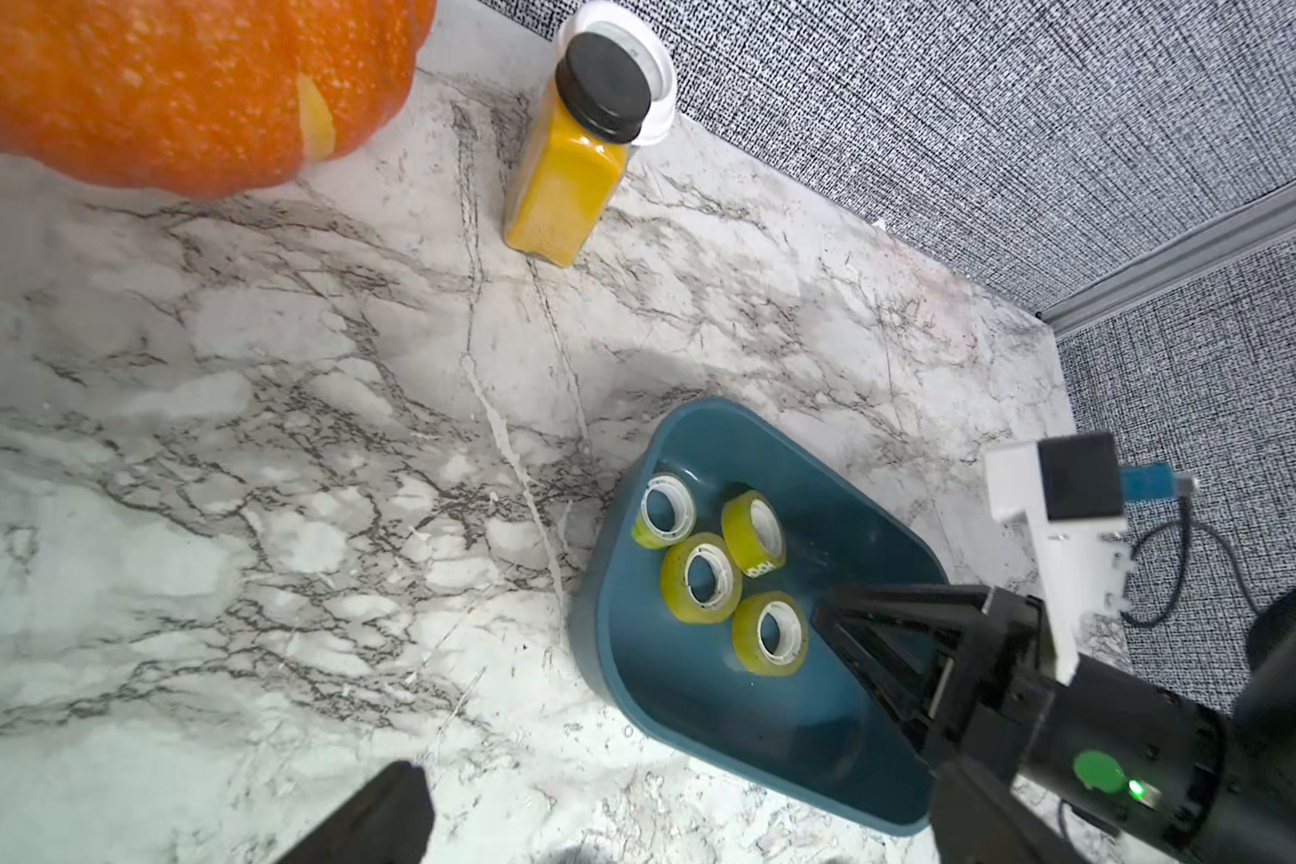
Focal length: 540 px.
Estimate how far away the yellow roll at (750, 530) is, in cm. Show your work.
True size ≈ 4.6 cm
Edges: (734, 498), (770, 570)
Size in the image = √((770 - 734)² + (570 - 498)²) = 80 px
Depth = focal length × true size / size in the image = 540 × 4.6 / 80 = 31.1 cm
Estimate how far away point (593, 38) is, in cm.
23.8
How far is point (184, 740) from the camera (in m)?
0.19
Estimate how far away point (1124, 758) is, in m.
0.19
